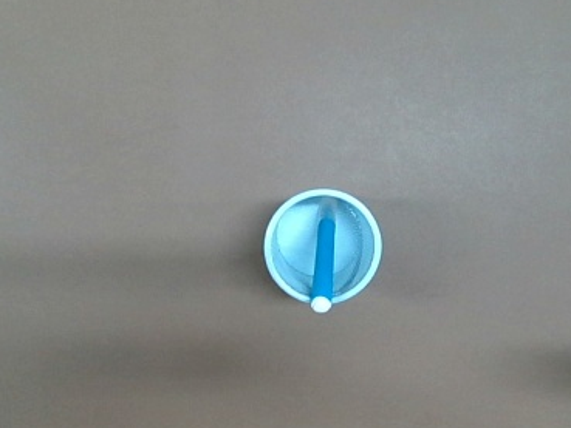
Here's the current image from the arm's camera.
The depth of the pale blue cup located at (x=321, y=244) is 483 mm.
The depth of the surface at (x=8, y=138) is 563 mm.
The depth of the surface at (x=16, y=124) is 562 mm.
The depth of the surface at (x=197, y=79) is 553 mm.
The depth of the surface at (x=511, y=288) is 550 mm.
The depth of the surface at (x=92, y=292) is 567 mm.
